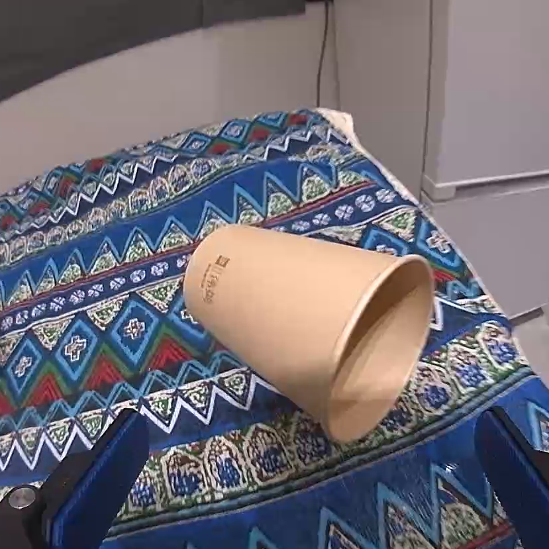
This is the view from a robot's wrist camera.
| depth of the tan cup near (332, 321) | 5 in. |
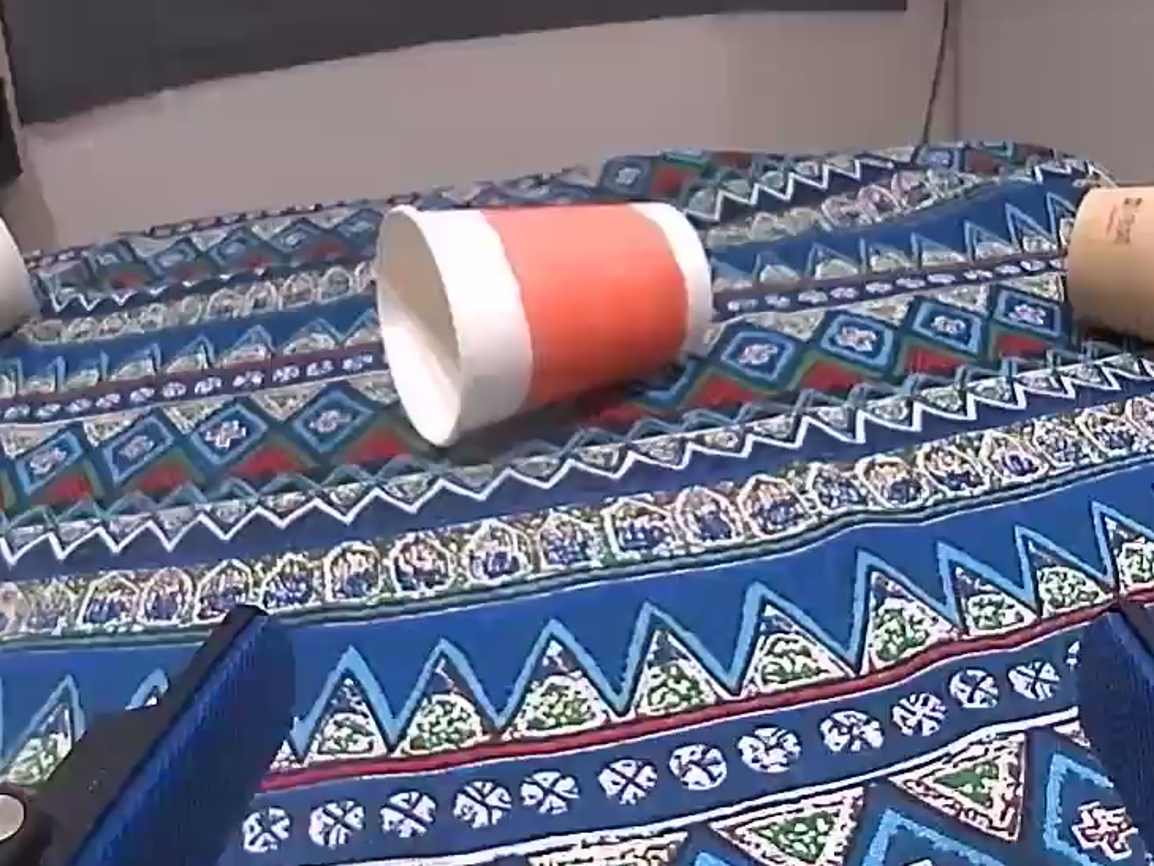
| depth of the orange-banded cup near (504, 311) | 10 in. |
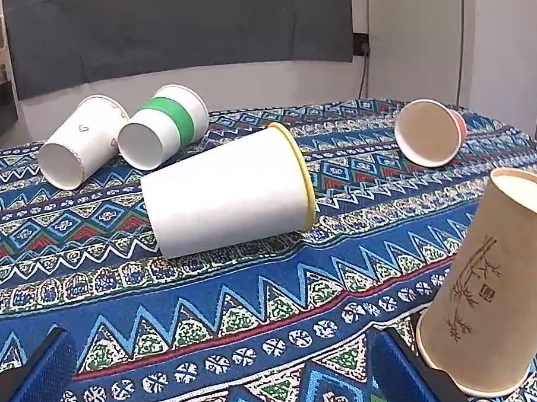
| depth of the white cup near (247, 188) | 8 in. |
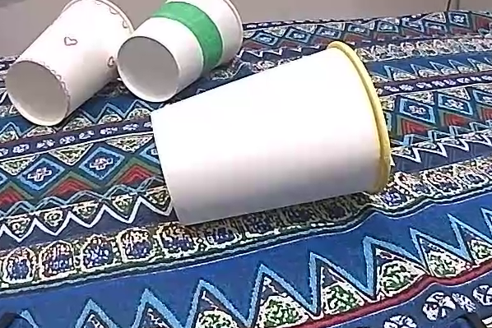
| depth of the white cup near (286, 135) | 8 in. |
